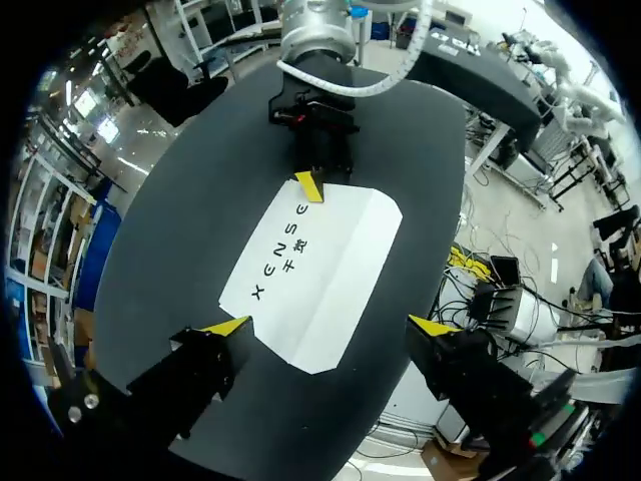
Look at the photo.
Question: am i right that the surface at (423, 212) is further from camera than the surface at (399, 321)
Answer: Yep

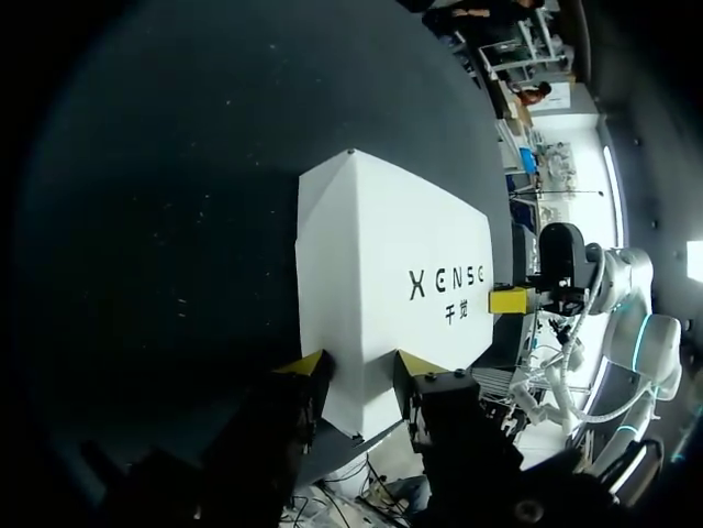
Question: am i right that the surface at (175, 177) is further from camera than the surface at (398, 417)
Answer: Nope

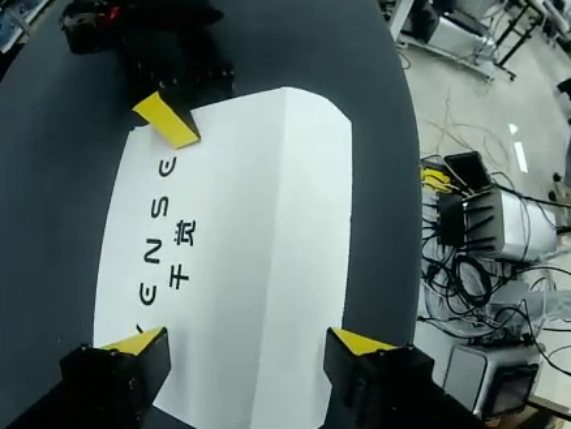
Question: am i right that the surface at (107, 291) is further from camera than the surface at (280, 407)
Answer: Yep

